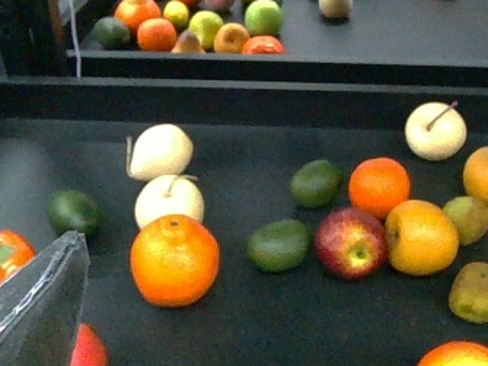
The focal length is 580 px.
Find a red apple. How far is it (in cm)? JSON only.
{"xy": [350, 235], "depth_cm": 67.1}
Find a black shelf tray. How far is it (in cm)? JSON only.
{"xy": [305, 355], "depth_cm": 59.8}
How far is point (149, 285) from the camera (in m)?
0.622
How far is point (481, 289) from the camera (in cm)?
62.4
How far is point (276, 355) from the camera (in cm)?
59.9
